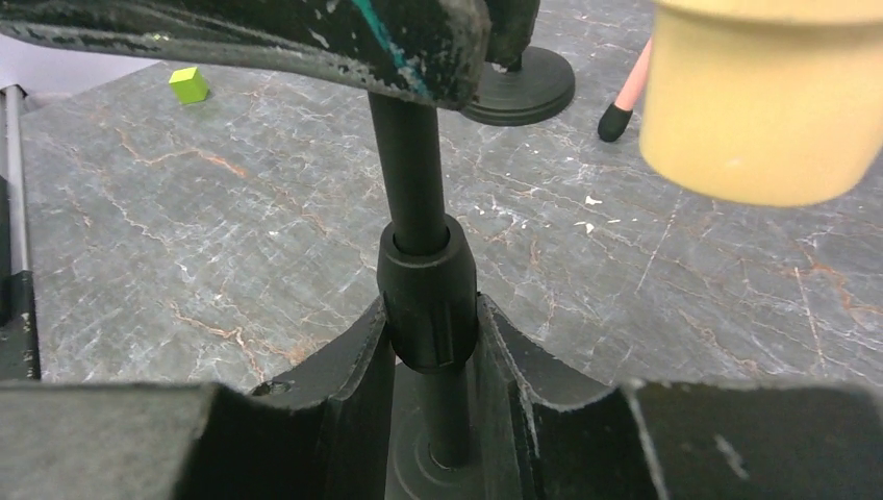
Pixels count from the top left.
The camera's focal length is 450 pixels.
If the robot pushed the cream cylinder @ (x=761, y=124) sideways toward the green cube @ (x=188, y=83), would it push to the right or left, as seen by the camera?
left
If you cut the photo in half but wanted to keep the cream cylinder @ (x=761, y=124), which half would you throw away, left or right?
left
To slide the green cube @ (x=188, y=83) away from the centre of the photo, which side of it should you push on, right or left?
right
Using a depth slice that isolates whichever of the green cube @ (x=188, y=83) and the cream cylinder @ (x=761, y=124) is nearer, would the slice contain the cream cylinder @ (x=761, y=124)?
yes
